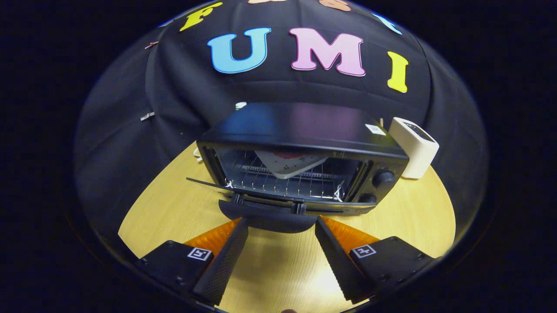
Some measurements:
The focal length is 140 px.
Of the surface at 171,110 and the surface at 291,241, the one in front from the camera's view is the surface at 291,241.
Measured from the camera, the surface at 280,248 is 0.215 m away.
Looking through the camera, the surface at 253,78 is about 0.597 m away.
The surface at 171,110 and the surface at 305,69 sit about 0.802 m from each other.
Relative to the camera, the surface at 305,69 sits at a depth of 0.547 m.
